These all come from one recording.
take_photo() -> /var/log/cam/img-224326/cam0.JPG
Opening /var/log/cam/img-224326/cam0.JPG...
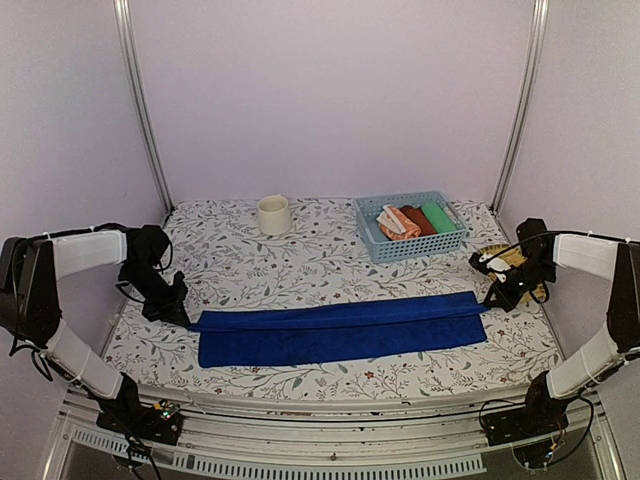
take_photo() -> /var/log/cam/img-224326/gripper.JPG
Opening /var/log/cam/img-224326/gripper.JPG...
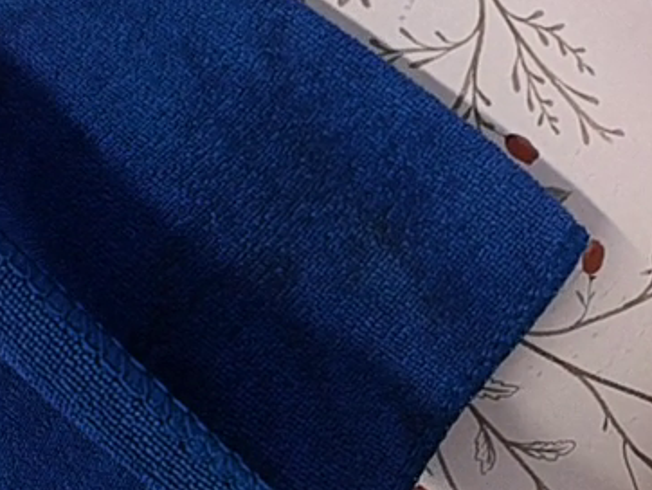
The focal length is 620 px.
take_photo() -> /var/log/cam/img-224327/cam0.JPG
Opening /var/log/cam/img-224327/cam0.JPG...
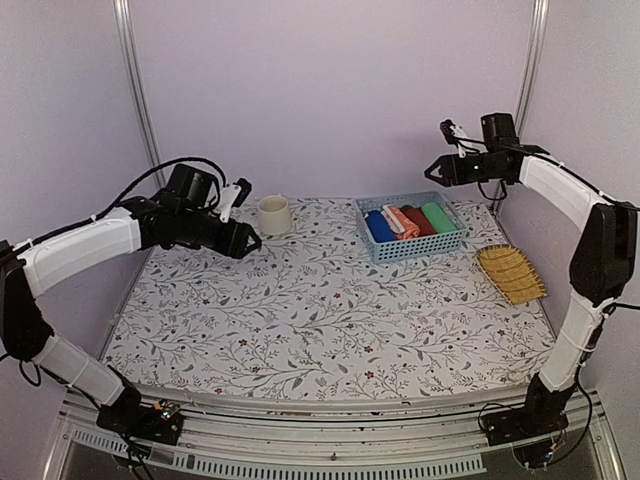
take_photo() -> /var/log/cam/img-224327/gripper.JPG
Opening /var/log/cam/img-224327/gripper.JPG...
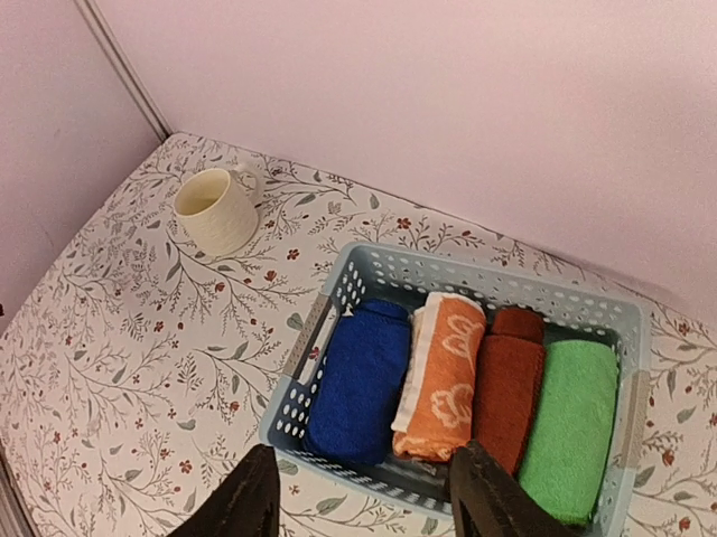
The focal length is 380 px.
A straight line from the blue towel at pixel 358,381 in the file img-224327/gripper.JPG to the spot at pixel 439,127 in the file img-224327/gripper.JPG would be 25.9cm long.
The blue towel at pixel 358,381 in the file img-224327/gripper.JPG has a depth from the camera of 31.0cm.
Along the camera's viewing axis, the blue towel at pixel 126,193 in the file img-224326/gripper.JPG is 14.1cm out.
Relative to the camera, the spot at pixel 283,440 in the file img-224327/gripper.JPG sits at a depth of 29.5cm.
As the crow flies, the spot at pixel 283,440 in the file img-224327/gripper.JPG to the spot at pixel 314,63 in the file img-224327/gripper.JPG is 39.0cm.
